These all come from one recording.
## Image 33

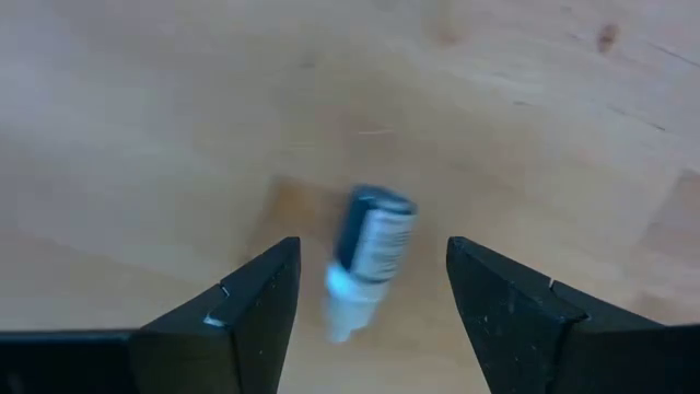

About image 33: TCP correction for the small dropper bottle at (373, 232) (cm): 0.4 left / 1.2 up
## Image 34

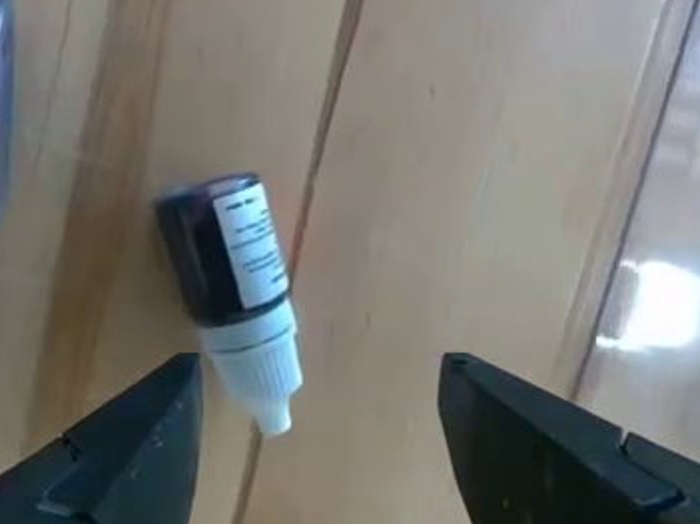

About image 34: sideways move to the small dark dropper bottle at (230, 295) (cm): 1.8 left
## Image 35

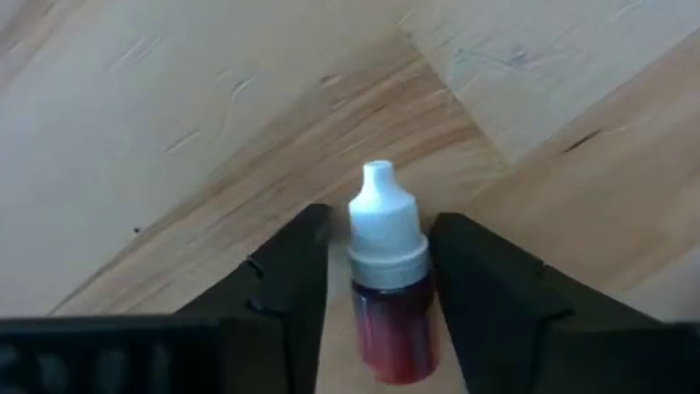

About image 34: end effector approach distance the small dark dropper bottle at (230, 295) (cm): 0.7
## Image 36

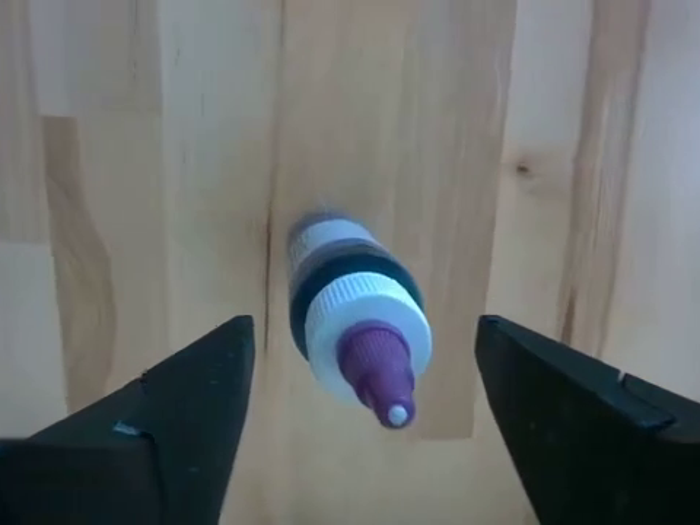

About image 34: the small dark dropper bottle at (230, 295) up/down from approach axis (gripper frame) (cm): 1.4 up
